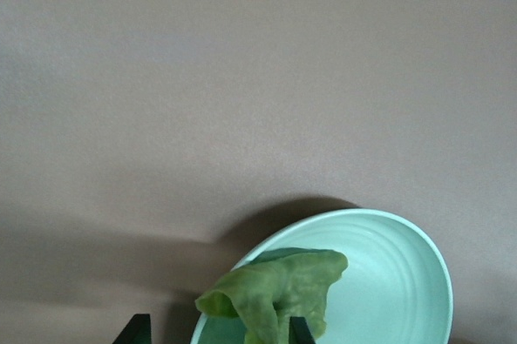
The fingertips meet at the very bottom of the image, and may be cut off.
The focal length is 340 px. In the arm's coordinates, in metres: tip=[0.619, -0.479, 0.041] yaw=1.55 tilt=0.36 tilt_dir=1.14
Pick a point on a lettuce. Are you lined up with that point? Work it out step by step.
Lettuce: at (270, 306)
Spot straight below the gripper: (200, 301)
Offset right in the image ≈ 0.025 m
Offset up in the image ≈ 0.016 m
Image right, in the arm's axes = (cos(yaw), sin(yaw)) = (cos(1.55), sin(1.55)) = (0.021, 1.000)
Image up, in the arm's axes = (-sin(yaw), cos(yaw)) = (-1.000, 0.021)
Move = offset right × image right + offset up × image up = 0.025 × (0.021, 1.000) + 0.016 × (-1.000, 0.021) = (-0.015, 0.025) m
Goal = tip + move = (0.619, -0.479) + (-0.015, 0.025) = (0.604, -0.454) m
Length of the move = √((-0.015)² + 0.025²) = 0.029 m
Lined up (within 0.02 m)? 0.029 ≥ 0.02, so no
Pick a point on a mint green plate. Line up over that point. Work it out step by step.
Mint green plate: at (394, 300)
Spot straight below the gripper: (200, 301)
Offset right in the image ≈ 0.143 m
Offset up in the image ≈ -0.024 m
Image right, in the arm's axes = (cos(yaw), sin(yaw)) = (cos(1.55), sin(1.55)) = (0.021, 1.000)
Image up, in the arm's axes = (-sin(yaw), cos(yaw)) = (-1.000, 0.021)
Move = offset right × image right + offset up × image up = 0.143 × (0.021, 1.000) + (-0.024) × (-1.000, 0.021) = (0.027, 0.142) m
Goal = tip + move = (0.619, -0.479) + (0.027, 0.142) = (0.646, -0.337) m
Length of the move = √(0.027² + 0.142²) = 0.145 m
Lined up to begin with (within 0.02 m)? 0.145 ≥ 0.02, so no
